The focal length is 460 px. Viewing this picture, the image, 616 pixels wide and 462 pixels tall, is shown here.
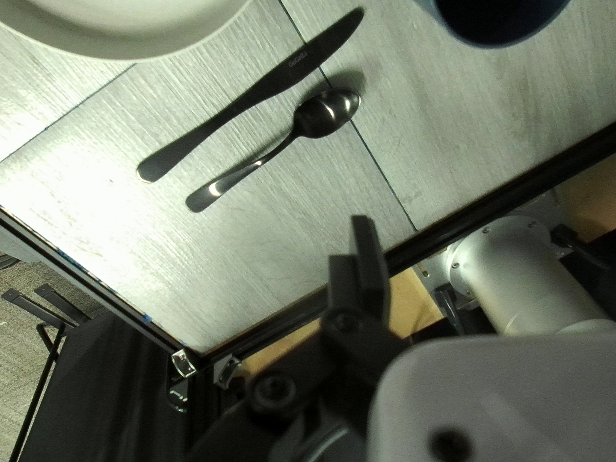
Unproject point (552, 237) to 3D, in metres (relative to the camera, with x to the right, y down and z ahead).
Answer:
(0.293, 0.007, 0.545)

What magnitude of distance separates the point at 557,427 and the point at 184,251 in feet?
1.48

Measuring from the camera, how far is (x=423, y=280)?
1.841 feet

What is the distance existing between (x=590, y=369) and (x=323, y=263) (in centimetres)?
45.1

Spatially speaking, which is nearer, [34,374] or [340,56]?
[340,56]

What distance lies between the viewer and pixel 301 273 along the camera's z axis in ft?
1.74

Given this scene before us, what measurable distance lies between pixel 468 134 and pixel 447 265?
17.1 cm

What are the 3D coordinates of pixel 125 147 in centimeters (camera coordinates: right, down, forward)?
(-16.1, -7.4, 41.0)

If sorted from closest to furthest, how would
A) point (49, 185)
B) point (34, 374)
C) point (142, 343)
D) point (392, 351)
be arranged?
point (392, 351), point (49, 185), point (142, 343), point (34, 374)

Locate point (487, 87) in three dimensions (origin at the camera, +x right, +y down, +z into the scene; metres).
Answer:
(0.169, -0.134, 0.428)

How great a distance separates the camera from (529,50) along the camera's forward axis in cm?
41.2

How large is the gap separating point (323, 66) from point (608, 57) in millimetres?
274

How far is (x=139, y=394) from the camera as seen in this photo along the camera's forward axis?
1.26 metres

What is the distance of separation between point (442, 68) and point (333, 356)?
1.216 ft

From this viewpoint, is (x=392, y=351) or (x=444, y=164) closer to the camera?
(x=392, y=351)

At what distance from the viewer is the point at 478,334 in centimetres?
60.0

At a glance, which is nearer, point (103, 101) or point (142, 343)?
point (103, 101)

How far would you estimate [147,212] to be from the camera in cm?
45.3

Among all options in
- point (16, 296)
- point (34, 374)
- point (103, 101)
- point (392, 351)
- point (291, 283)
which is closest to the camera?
point (392, 351)

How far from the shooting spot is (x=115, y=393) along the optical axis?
1310 millimetres

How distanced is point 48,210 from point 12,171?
1.79 inches

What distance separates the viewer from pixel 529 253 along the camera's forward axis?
0.47m

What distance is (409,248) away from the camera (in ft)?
1.71
